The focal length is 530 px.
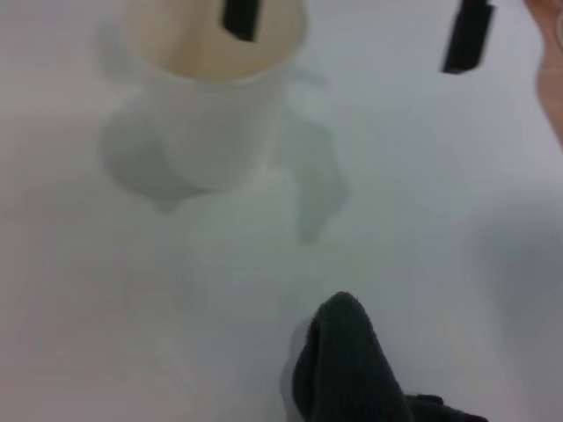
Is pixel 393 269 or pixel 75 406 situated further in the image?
pixel 393 269

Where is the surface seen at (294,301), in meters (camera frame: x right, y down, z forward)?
(0.008, 0.039, 0.232)

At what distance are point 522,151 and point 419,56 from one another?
84mm

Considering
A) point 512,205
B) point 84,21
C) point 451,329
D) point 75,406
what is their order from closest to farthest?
1. point 75,406
2. point 451,329
3. point 512,205
4. point 84,21

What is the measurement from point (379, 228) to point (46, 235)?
15.3 cm

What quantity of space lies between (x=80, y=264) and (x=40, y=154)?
66mm

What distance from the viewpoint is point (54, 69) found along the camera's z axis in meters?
0.30

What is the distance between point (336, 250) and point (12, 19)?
233mm

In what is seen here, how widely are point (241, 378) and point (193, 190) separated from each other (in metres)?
0.09

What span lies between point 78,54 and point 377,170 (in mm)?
179

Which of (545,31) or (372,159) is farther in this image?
(545,31)

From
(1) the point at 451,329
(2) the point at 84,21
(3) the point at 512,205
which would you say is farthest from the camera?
(2) the point at 84,21

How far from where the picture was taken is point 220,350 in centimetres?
21.8

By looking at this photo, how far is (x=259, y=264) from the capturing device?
9.48 inches

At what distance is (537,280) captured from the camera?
24.7cm

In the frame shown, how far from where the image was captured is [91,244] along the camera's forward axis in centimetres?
24.0

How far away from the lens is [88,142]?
0.888ft

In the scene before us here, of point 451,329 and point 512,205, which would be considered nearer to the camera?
point 451,329

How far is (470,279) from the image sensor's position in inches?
9.65

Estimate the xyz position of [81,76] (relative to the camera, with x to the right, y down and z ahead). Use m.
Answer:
(-0.106, -0.074, 0.294)

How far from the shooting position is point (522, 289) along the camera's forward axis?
0.802ft

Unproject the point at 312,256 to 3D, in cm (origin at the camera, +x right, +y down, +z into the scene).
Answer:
(1.7, 2.0, 24.5)

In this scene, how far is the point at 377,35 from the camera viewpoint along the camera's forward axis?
331 millimetres
